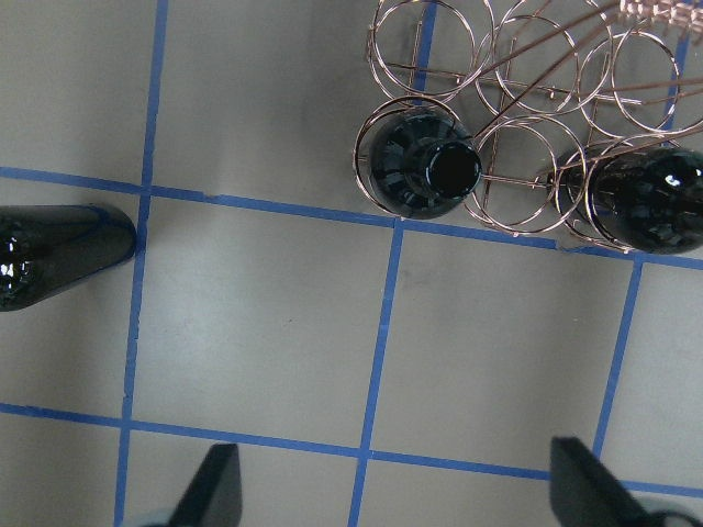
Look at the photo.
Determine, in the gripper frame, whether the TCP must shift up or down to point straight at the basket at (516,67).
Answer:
In the end effector's frame, pointing straight at the basket at (516,67) requires the gripper to move up.
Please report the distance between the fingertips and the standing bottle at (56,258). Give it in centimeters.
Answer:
Around 30.0 cm to the standing bottle at (56,258).
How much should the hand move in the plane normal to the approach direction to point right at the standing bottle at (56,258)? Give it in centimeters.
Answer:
It's 22.0 cm to the left and 4.4 cm up in the gripper's frame.
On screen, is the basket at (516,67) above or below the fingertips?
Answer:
The basket at (516,67) appears above the fingertips in the camera image.
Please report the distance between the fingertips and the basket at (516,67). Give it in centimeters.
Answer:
Around 41.5 cm to the basket at (516,67).
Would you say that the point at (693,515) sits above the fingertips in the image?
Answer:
No.
